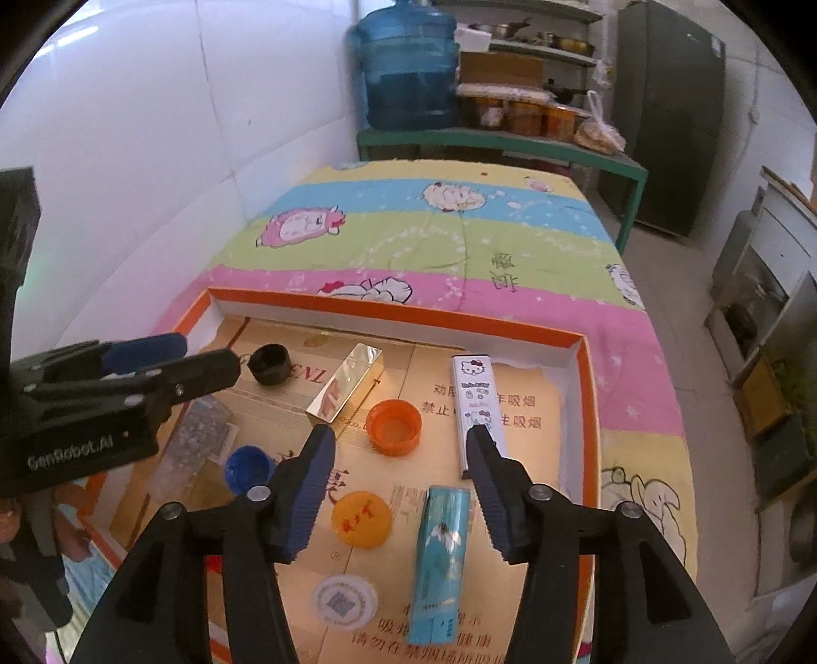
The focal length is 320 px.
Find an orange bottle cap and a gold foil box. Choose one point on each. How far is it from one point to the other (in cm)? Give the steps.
Orange bottle cap: at (394, 427), depth: about 17.5 cm
Gold foil box: at (345, 391), depth: about 17.7 cm
Difference across the image: about 3.5 cm
Depth difference = 17.7 - 17.5 = 0.2 cm
Straight-line distance = sqrt(difference across the image^2 + depth difference^2) = sqrt(3.5^2 + 0.2^2) = 3.5 cm
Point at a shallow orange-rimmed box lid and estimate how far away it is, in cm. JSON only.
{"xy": [399, 314], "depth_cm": 20.7}
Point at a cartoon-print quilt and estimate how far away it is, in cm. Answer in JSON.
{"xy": [434, 240], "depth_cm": 31.2}
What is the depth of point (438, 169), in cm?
47.4
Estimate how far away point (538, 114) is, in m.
0.616
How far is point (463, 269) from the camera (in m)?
0.278
